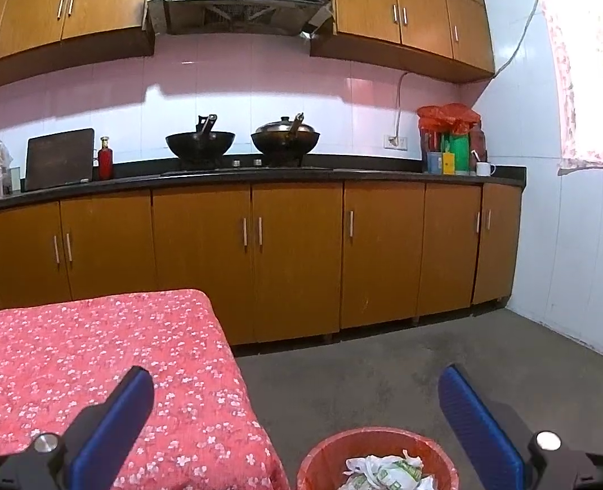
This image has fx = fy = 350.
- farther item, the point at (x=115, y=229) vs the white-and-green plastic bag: The point at (x=115, y=229).
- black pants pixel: Black pants not visible.
